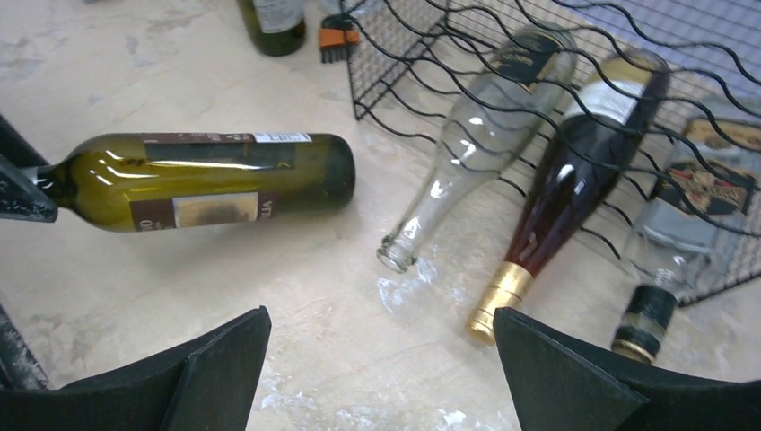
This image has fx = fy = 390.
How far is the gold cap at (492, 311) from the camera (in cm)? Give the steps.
Real span ≈ 6.6 cm
Edge pixels: (477, 338), (520, 267)
Apparent span = √((520 - 477)² + (338 - 267)²) = 83 px
Depth = focal length × real span / apparent span = 390 × 6.6 / 83 = 31.0 cm
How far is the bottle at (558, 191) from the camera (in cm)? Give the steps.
Real span ≈ 5.5 cm
Edge pixels: (534, 179), (593, 210)
Apparent span = √((593 - 534)² + (210 - 179)²) = 67 px
Depth = focal length × real span / apparent span = 390 × 5.5 / 67 = 32.0 cm
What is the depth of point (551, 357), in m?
0.096
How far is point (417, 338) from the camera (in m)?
0.334
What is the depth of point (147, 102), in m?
0.452
